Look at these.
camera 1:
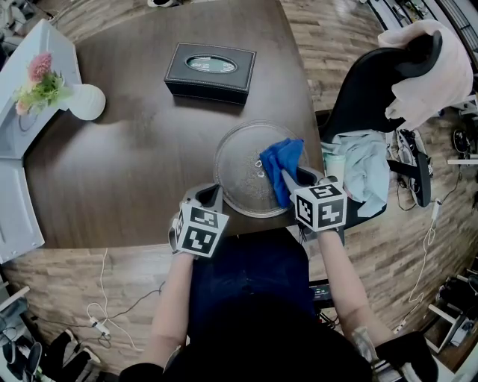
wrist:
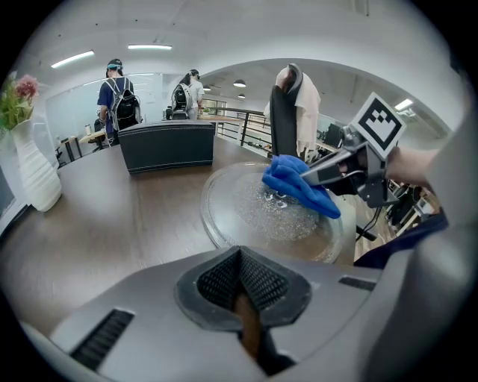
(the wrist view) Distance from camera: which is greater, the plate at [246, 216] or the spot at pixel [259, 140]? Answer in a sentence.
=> I think the spot at pixel [259, 140].
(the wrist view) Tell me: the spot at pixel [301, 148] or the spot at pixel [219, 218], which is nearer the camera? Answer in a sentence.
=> The nearer one is the spot at pixel [219, 218].
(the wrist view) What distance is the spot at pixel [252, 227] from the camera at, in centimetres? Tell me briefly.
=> Roughly 14.4 centimetres from the viewpoint.
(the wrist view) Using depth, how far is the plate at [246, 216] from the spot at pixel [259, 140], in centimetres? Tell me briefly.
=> Just about 323.9 centimetres.
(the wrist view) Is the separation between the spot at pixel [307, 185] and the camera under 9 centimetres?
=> no
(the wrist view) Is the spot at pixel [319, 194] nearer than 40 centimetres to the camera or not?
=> yes
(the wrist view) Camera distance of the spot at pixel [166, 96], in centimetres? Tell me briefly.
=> Depth: 292.4 centimetres.
